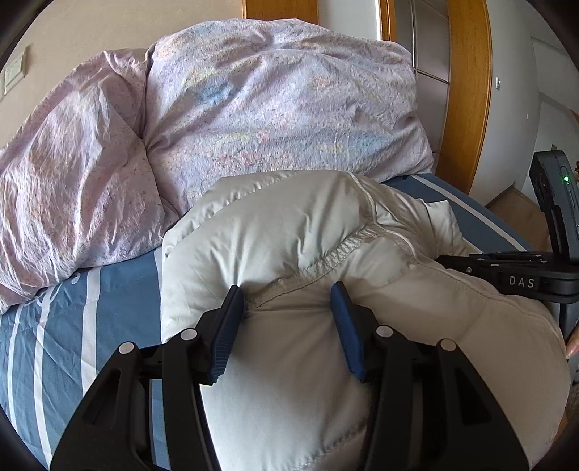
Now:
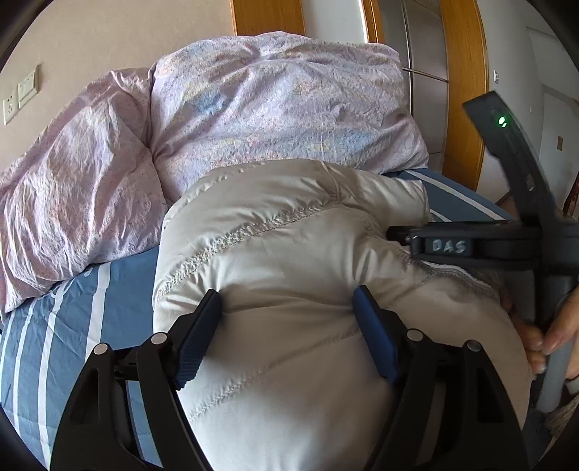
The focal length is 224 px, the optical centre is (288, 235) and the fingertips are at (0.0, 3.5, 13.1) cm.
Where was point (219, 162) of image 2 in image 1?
[223, 160]
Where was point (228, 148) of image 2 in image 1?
[234, 144]
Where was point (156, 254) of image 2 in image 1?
[152, 262]
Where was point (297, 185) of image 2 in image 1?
[334, 203]
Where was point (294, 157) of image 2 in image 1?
[309, 160]
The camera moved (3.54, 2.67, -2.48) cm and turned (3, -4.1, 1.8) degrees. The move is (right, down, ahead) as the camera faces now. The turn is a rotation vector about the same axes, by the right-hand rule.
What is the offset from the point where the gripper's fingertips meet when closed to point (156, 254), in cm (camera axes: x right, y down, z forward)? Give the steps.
Same point in image 1: (152, 262)
Lens distortion: large, but it mostly cancels out here
Without the rotation = (152, 262) rotated by (-3, 4.1, -1.8) degrees = (173, 277)
Parallax in y = 277 - 254 = 23 px
Pixels from centre = 277 - 235 = 42 px
Depth = (focal length * move down - pixels from centre * move ahead) / parallax = (224 * 2.67 - 42 * (-2.48)) / 23 = (598.08 - (-104.16)) / 23 = 702.24 / 23 = 30.5 cm
Right of the camera ≈ -20.8 cm
Down from the camera ≈ 3.0 cm
Offset = (right, down, depth) - fingertips = (-20.8, 3.0, 30.5) - (0.0, 3.5, 13.1) = (-20.8, -0.5, 17.4) cm
Between the fingers? no
